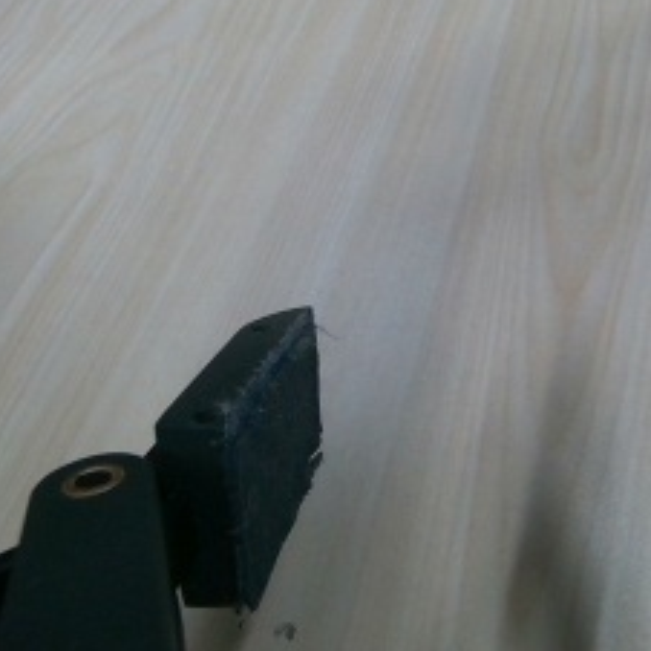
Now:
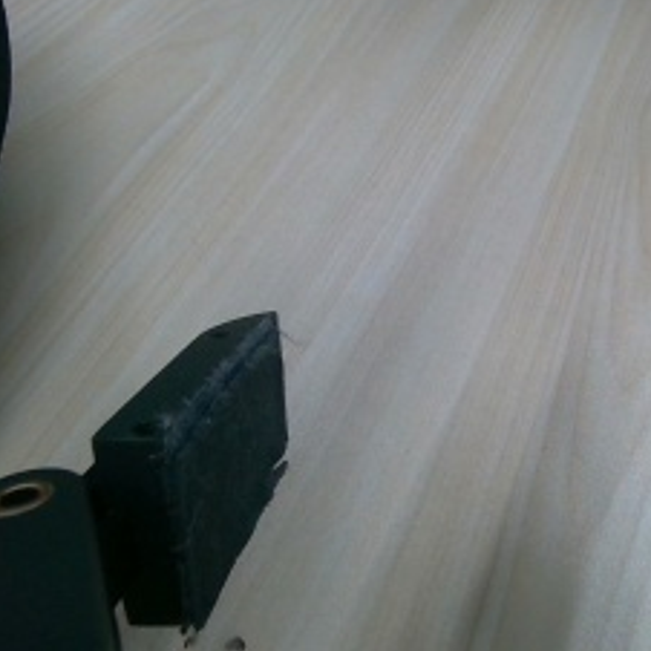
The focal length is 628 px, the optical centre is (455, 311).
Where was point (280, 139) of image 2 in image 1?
[171, 235]
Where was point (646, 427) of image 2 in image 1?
[577, 483]
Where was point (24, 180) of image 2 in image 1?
out of view
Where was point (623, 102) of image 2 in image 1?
[520, 124]
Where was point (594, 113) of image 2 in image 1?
[491, 143]
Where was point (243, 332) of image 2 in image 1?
on the gripper
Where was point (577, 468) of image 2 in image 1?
[509, 541]
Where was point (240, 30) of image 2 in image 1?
[120, 122]
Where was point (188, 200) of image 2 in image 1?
[84, 320]
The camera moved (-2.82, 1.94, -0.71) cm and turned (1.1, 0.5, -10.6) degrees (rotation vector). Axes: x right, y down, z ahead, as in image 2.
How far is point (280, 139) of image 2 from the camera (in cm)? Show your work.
In image 1: (171, 235)
Lens distortion: small
Corrected for the turn = (171, 235) rotated by (-1.1, -0.5, 10.6) degrees = (183, 195)
Shift in x = 183 - 280 = -97 px
Pixels from centre = 183 - 455 = -272 px
Depth = (focal length × move right - pixels from centre × move ahead) / shift = (628 × (-2.82) - (-272) × (-0.71)) / (-97) = (-1770.96 - 193.12) / (-97) = -1964.08 / (-97) = 20.2 cm
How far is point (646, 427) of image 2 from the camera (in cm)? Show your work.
In image 1: (577, 483)
Lens distortion: small
Corrected for the turn = (577, 483) rotated by (-1.1, -0.5, 10.6) degrees = (537, 515)
Shift in x = 537 - 646 = -109 px
Pixels from centre = 537 - 455 = 82 px
Depth = (focal length × move right - pixels from centre × move ahead) / shift = (628 × (-2.82) - 82 × (-0.71)) / (-109) = (-1770.96 - (-58.22)) / (-109) = -1712.74 / (-109) = 15.7 cm
